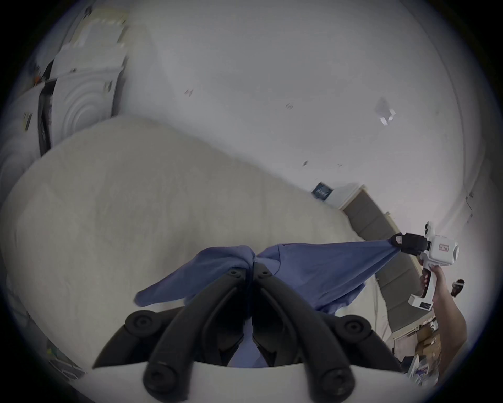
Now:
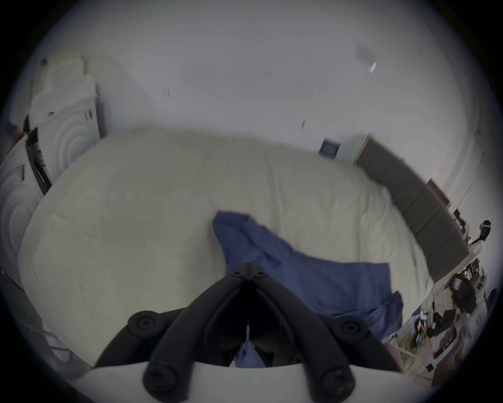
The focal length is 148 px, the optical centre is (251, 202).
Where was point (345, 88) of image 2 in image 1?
[353, 141]
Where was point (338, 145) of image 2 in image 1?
[330, 190]
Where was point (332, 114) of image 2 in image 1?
[333, 161]
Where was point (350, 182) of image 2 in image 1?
[332, 228]
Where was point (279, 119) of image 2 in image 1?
[284, 153]
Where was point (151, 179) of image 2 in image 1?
[154, 179]
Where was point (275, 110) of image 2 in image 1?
[283, 144]
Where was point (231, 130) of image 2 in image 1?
[238, 150]
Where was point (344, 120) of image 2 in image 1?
[343, 169]
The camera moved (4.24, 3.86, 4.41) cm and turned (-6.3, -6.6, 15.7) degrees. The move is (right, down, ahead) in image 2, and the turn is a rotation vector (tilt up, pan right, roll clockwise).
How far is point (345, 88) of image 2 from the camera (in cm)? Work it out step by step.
In image 1: (353, 141)
Lens distortion: too large to triangulate
Depth by eye ≈ 71.6 cm
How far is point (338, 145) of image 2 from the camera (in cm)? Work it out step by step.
In image 1: (330, 190)
Lens distortion: too large to triangulate
Depth by eye ≈ 104.4 cm
